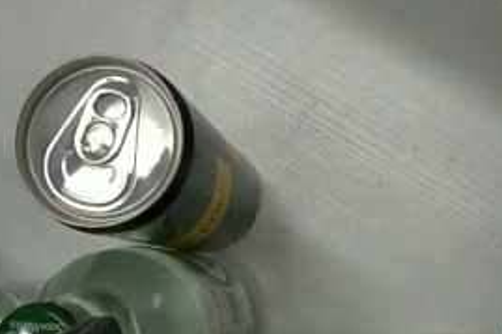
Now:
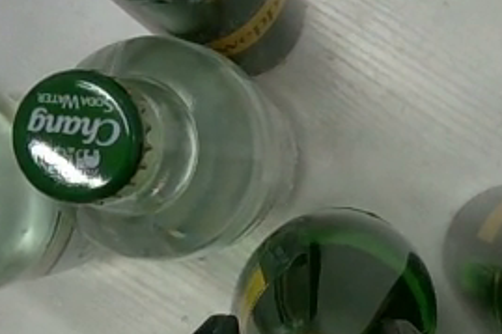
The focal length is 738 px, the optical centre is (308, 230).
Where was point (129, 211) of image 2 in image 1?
out of view
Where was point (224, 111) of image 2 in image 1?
[162, 311]
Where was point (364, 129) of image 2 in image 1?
[314, 291]
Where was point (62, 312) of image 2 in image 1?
out of view
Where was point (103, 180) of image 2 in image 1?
out of view
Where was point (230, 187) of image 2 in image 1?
out of view
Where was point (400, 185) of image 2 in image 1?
out of view
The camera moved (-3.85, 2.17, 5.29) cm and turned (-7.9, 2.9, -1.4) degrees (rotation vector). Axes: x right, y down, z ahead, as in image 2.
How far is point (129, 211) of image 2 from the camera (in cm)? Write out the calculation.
In image 1: out of view, so can't triangulate
Estimated depth ≈ 16.1 cm
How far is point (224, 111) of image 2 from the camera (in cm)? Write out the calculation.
In image 1: (162, 311)
Lens distortion: small
With the camera's turn undone = (162, 311) rotated by (7.9, -2.9, 1.4) degrees = (123, 205)
Parallax in x = 123 - 224 = -101 px
Pixels from centre = 123 - 308 = -185 px
Depth = (focal length · move right - pixels from centre · move ahead) / parallax = (738 · (-3.85) - (-185) · 5.29) / (-101) = (-2841.3 - (-978.65)) / (-101) = -1862.65 / (-101) = 18.4 cm
